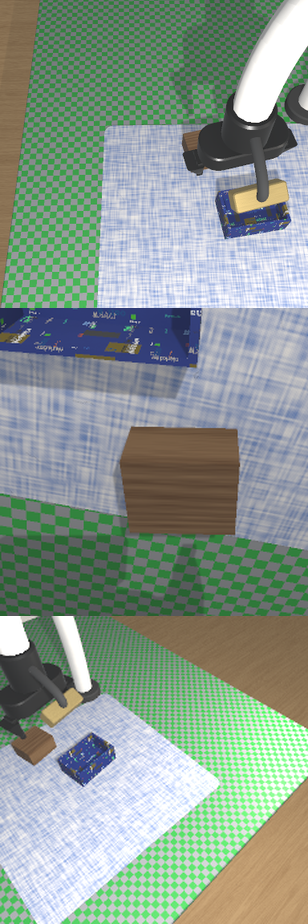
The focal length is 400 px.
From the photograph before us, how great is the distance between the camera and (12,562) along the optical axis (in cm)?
39.7

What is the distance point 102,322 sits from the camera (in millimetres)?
237

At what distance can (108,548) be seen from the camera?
0.370 m

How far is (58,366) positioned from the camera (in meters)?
0.263
